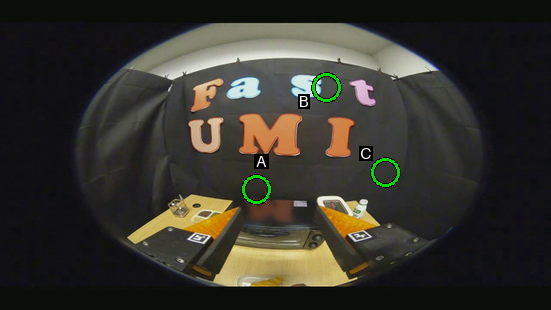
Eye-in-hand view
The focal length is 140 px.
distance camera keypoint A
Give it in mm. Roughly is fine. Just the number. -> 942
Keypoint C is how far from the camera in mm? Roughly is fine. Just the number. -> 815
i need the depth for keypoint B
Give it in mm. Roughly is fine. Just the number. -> 752
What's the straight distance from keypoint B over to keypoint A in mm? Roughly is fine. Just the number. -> 925
